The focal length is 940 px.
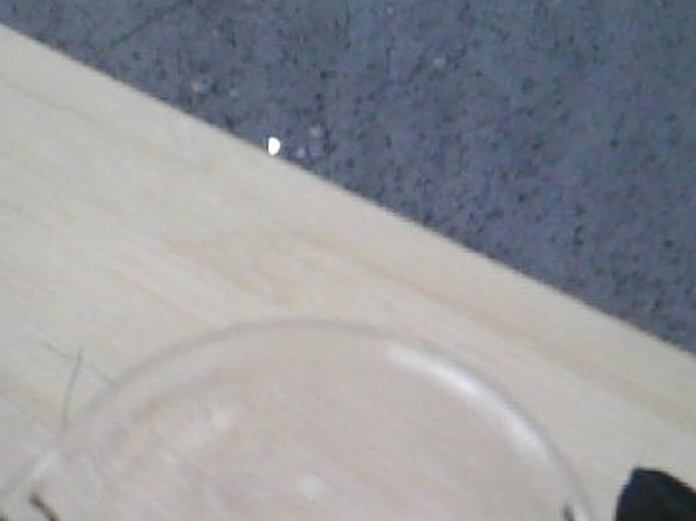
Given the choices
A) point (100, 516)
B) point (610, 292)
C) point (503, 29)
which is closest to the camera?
point (100, 516)

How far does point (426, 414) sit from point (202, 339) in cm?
4.2

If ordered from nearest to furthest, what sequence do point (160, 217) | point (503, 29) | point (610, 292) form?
point (160, 217) < point (610, 292) < point (503, 29)

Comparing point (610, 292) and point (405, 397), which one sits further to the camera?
point (610, 292)

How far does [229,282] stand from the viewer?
17.9 centimetres

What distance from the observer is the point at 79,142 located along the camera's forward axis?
207 mm

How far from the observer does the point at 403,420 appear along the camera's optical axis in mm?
159

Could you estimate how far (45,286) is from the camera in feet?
0.575

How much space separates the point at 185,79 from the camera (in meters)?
0.260

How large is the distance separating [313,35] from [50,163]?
10.6 centimetres

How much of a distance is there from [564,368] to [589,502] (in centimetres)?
2.7

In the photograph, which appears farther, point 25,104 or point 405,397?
point 25,104

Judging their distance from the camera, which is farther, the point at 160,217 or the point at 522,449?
the point at 160,217

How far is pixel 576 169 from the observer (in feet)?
0.794

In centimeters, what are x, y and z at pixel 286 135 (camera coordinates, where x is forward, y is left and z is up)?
(24.5, 1.6, 3.3)

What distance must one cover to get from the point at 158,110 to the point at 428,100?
0.080 m

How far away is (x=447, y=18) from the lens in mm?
292

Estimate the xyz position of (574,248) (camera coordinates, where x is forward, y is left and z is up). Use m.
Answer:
(0.221, -0.053, 0.003)

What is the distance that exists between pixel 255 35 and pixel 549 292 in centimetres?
13.7

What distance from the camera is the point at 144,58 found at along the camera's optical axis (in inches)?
10.49

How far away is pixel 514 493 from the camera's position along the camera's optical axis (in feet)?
0.494

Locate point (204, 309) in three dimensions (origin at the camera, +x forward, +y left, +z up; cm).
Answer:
(17.4, 2.7, -0.9)

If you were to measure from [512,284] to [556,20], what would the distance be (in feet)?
0.459
